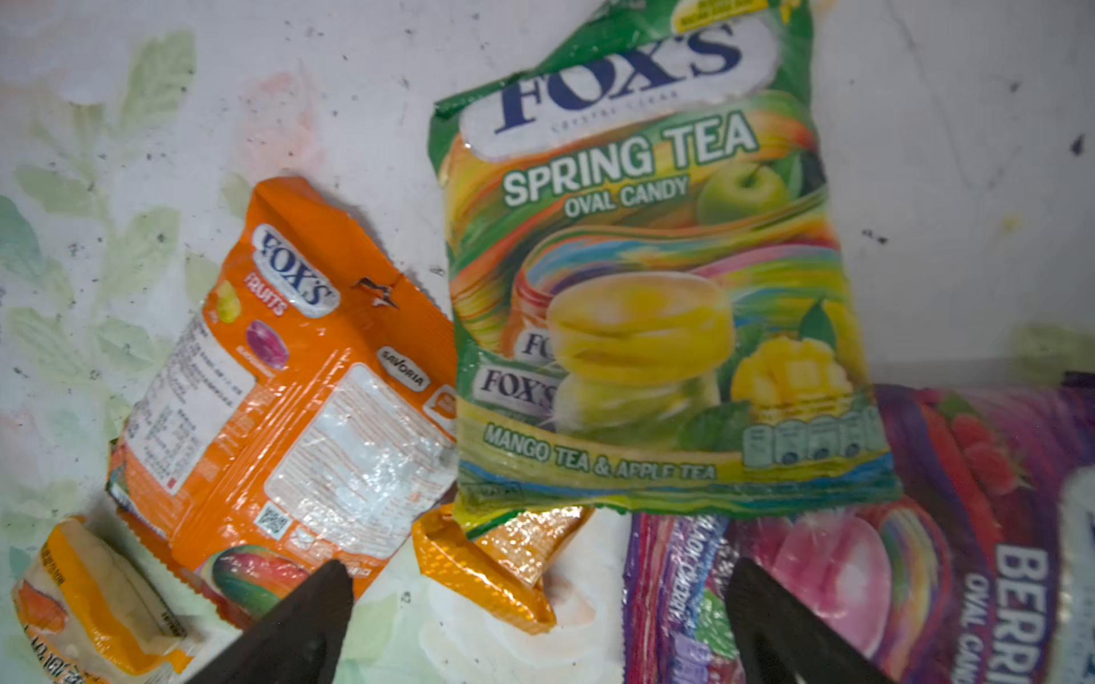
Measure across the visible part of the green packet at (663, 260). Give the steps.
Real span ≈ 11.5 cm
Opposite edges: (450, 275), (839, 248)
Span in the image = sqrt((839 - 450)^2 + (275 - 248)^2) = 390 px
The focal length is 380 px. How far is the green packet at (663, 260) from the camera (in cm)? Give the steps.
Depth = focal length * real span / span in the image = 380 * 11.5 / 390 = 11.2 cm
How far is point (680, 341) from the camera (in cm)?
11.1
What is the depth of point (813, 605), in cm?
11.6
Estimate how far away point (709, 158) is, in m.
0.110
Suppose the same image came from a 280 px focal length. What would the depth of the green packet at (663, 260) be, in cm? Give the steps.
Depth = focal length * real span / span in the image = 280 * 11.5 / 390 = 8.3 cm
